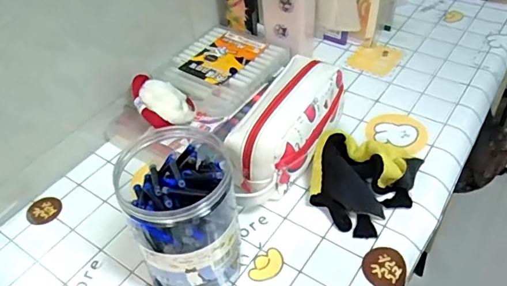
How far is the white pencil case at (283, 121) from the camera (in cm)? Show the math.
Opposite edges: (342, 71), (236, 197)
Physical size ≈ 19.7 cm
Apparent size = √((342 − 236)² + (197 − 71)²) = 165 px
Focal length ≈ 450 px
Distance from the camera = focal length × physical size / apparent size = 450 × 19.7 / 165 = 53.7 cm
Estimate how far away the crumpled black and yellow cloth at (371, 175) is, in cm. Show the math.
Opposite edges: (311, 174), (412, 201)
Physical size ≈ 12.1 cm
Apparent size = √((412 − 311)² + (201 − 174)²) = 105 px
Distance from the camera = focal length × physical size / apparent size = 450 × 12.1 / 105 = 51.9 cm
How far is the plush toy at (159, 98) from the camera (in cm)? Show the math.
Opposite edges: (132, 80), (191, 122)
Physical size ≈ 9.3 cm
Apparent size = √((191 − 132)² + (122 − 80)²) = 72 px
Distance from the camera = focal length × physical size / apparent size = 450 × 9.3 / 72 = 58.1 cm
